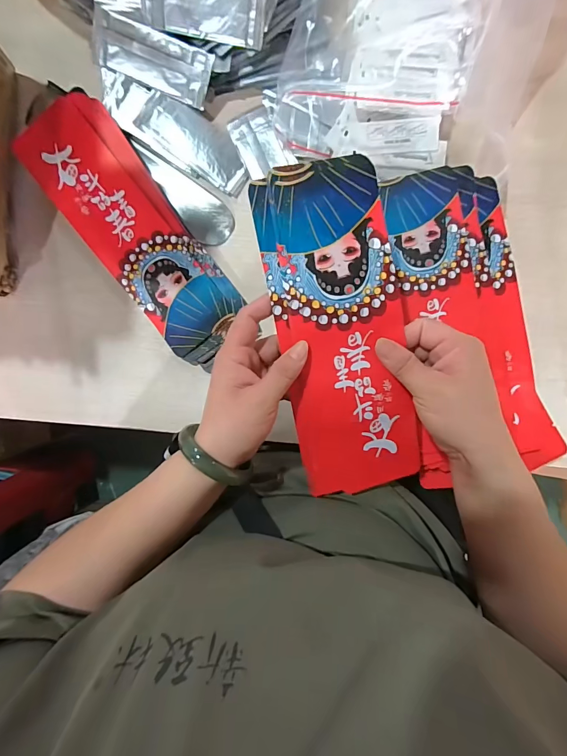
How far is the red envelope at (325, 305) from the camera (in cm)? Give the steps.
Opposite edges: (307, 163), (372, 487)
True size ≈ 28.0 cm
Size in the image = √((372 - 307)² + (487 - 163)²) = 330 px
Focal length ≈ 360 px
Distance from the camera = focal length × true size / size in the image = 360 × 28.0 / 330 = 30.5 cm
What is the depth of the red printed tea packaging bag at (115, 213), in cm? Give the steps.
Opposite edges: (40, 112), (223, 341)
True size ≈ 31.1 cm
Size in the image = √((223 - 40)² + (341 - 112)²) = 293 px
Distance from the camera = focal length × true size / size in the image = 360 × 31.1 / 293 = 38.2 cm
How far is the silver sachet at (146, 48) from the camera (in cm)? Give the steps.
Opposite edges: (93, 30), (208, 85)
True size ≈ 13.0 cm
Size in the image = √((208 - 93)² + (85 - 30)²) = 127 px
Distance from the camera = focal length × true size / size in the image = 360 × 13.0 / 127 = 36.9 cm
